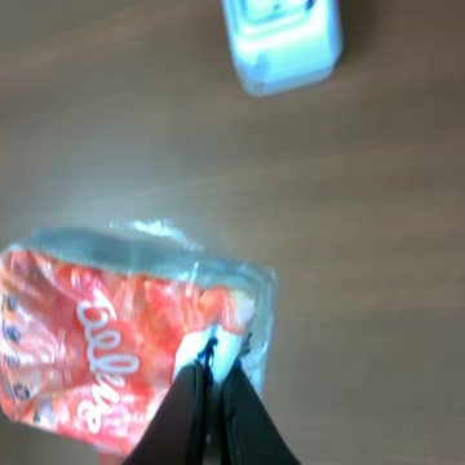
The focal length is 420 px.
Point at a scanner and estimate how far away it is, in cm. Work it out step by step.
Location: (282, 47)
Edge pixels: (230, 47), (341, 47)
Apparent size = 341 - 230 = 111 px
Actual size ≈ 10.6 cm
Depth = focal length × actual size / apparent size = 420 × 10.6 / 111 = 40.1 cm
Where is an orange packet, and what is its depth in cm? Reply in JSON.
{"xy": [94, 342], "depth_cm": 10.9}
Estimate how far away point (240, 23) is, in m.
0.39
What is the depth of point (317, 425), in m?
0.36
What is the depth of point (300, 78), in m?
0.43
